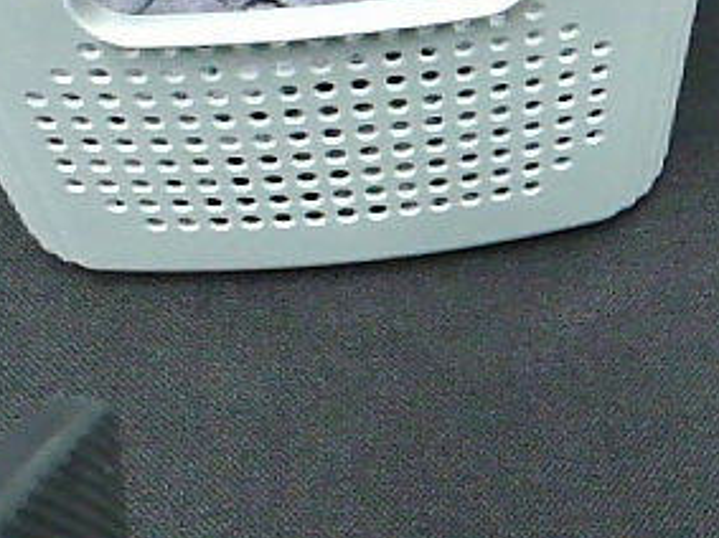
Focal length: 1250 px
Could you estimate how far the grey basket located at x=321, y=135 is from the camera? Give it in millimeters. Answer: 375
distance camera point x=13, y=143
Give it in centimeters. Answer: 38.6
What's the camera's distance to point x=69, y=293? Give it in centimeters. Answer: 44.3
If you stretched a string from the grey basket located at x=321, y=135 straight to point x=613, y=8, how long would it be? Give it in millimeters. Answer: 94
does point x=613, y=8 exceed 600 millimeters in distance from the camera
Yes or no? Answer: no
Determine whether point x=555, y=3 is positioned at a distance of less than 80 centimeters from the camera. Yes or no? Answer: yes
